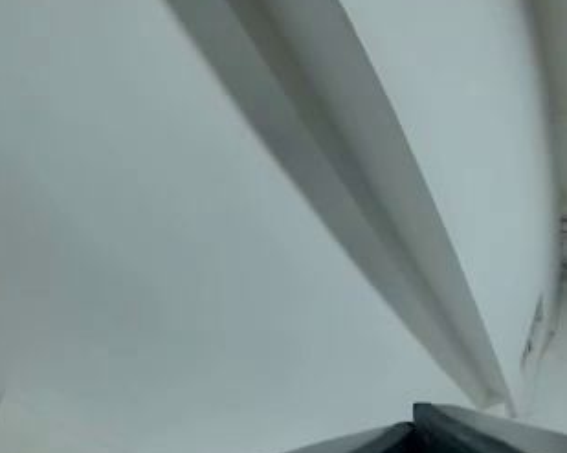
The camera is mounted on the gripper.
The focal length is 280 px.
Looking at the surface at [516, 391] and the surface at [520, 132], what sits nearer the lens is the surface at [520, 132].
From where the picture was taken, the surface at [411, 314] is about 71 cm away.
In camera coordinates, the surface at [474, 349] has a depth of 86 cm.
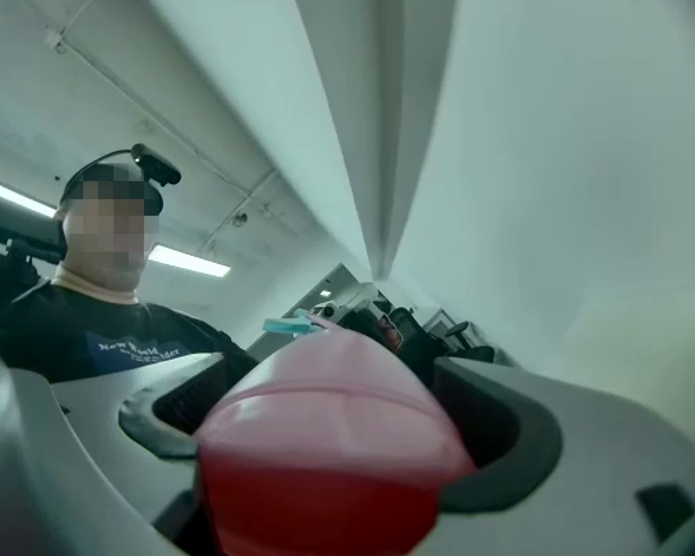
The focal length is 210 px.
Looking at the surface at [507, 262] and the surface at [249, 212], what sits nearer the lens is the surface at [507, 262].
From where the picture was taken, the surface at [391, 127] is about 48 cm away.
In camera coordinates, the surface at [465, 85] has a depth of 24 cm.
